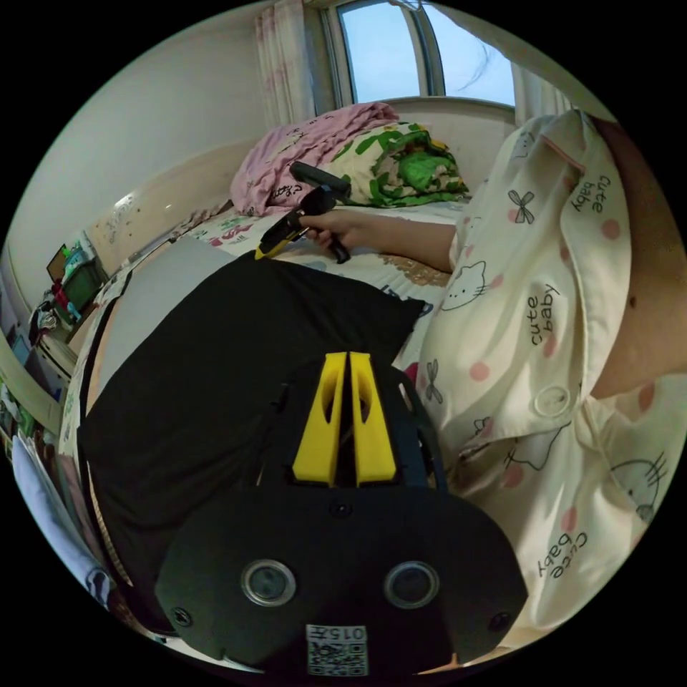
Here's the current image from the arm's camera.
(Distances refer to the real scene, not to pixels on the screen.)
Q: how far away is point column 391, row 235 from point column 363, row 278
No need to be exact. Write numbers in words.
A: One hundred one millimetres
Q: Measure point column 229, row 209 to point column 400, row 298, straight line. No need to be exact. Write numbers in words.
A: One thousand six hundred sixty-five millimetres
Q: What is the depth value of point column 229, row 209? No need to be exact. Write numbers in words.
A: One thousand one hundred seventy-one millimetres
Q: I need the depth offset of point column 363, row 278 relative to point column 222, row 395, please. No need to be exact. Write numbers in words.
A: One hundred thirty-one millimetres
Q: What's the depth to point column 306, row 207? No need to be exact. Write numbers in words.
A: Two hundred ninety-seven millimetres
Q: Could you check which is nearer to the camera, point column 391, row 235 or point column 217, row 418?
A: Point column 217, row 418
